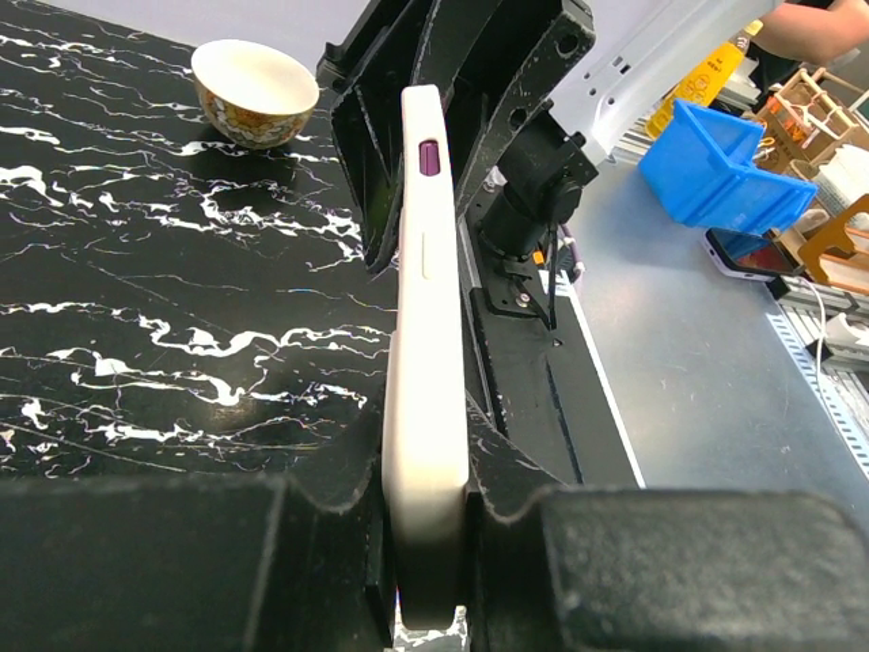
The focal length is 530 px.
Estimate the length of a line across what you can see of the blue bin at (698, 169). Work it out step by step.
Real size ≈ 26.5 cm
Edges: (648, 151), (809, 202)
Size in the image = √((809 - 648)² + (202 - 151)²) = 169 px
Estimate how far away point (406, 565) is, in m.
0.085
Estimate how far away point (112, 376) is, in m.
0.346
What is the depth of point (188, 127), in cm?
51.1
